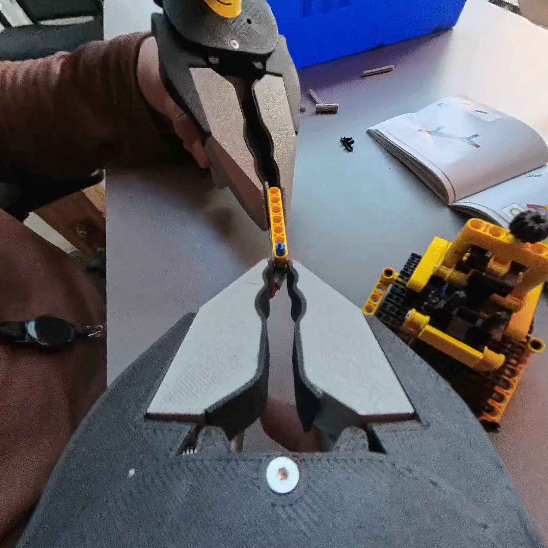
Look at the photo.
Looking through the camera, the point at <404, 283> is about 6.1 in away.
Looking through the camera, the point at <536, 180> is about 8.1 in away.
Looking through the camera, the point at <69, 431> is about 7.8 in away.
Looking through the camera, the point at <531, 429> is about 5.2 in away.
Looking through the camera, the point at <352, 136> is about 11.1 in away.
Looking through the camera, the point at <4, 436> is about 6.7 in away.
